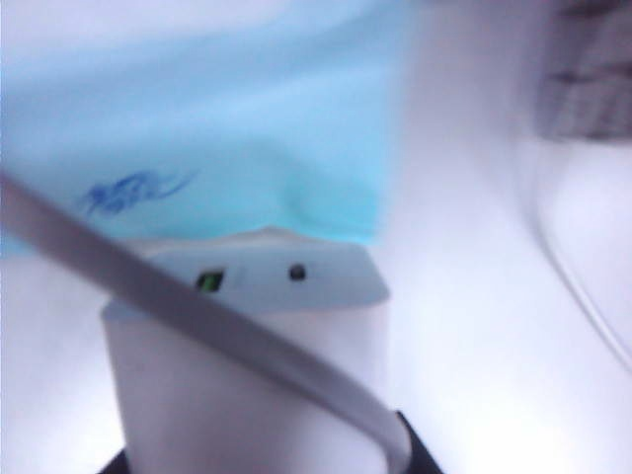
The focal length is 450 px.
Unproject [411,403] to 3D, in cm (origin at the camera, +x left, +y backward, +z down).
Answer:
(-3.3, -17.1, 6.3)

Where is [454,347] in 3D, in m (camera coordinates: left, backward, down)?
(-0.049, -0.169, 0.041)

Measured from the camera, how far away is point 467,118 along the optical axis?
0.15 meters

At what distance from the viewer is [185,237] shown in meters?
0.15

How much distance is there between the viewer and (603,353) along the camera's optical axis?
17.9 cm

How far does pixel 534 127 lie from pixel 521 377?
0.10 metres

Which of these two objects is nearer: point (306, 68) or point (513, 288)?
point (306, 68)

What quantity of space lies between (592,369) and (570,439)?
32 mm

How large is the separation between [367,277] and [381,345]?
0.03 metres

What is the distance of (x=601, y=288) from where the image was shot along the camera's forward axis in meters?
0.17

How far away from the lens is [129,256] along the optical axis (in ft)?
0.48

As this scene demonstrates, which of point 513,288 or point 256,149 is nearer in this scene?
point 256,149

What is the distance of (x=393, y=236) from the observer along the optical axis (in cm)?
15.6

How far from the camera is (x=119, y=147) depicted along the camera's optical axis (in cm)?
13.9

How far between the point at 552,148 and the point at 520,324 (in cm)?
6.6

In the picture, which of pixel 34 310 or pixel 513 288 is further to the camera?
pixel 513 288

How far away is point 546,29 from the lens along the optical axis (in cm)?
14.4

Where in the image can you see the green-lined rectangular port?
(209, 280)
